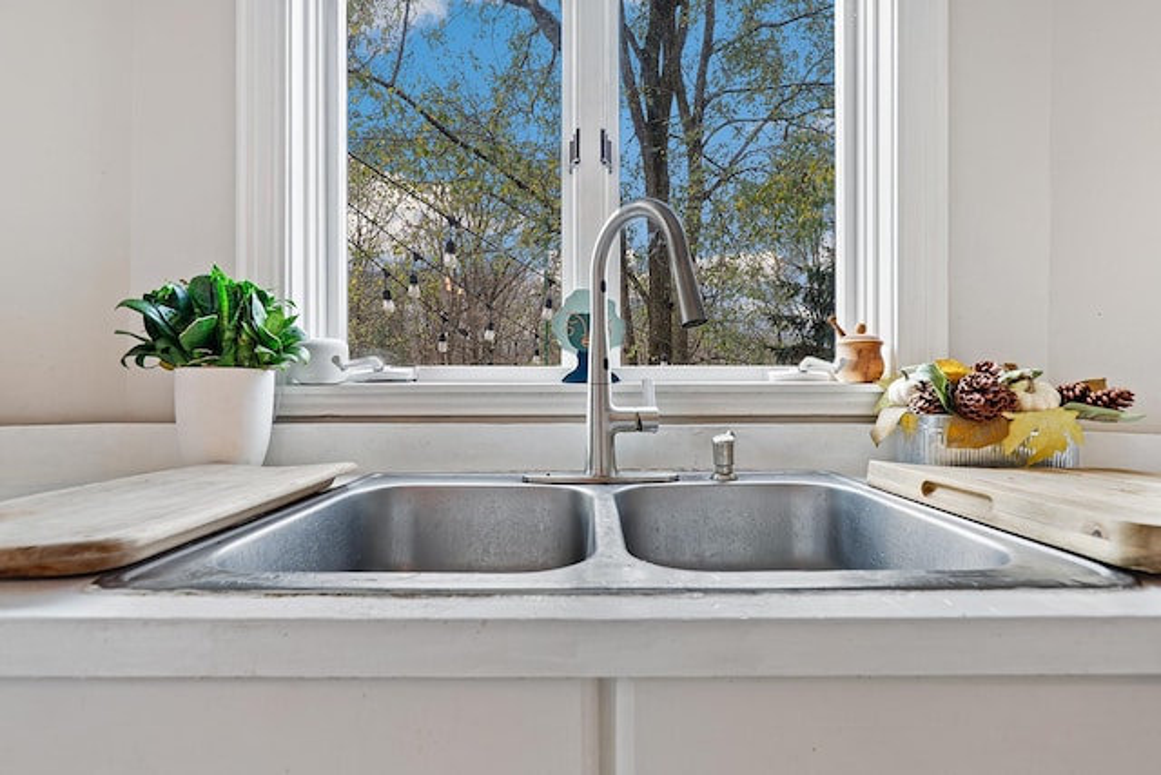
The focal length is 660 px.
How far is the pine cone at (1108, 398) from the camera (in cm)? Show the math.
Edges: (1087, 398), (1135, 400)
True size ≈ 7.5 cm
Apparent size = √((1135 − 1087)² + (400 − 398)²) = 48 px
Depth = focal length × true size / apparent size = 660 × 7.5 / 48 = 103.1 cm
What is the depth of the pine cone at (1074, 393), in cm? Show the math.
Edges: (1059, 396), (1092, 389)
True size ≈ 5.3 cm
Apparent size = √((1092 − 1059)² + (396 − 389)²) = 34 px
Depth = focal length × true size / apparent size = 660 × 5.3 / 34 = 102.9 cm
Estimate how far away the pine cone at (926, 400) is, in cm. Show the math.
Edges: (909, 407), (946, 407)
True size ≈ 6.2 cm
Apparent size = 946 − 909 = 37 px
Depth = focal length × true size / apparent size = 660 × 6.2 / 37 = 110.6 cm
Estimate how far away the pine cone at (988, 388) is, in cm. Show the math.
Edges: (952, 395), (1016, 396)
True size ≈ 10.0 cm
Apparent size = √((1016 − 952)² + (396 − 395)²) = 64 px
Depth = focal length × true size / apparent size = 660 × 10.0 / 64 = 103.1 cm
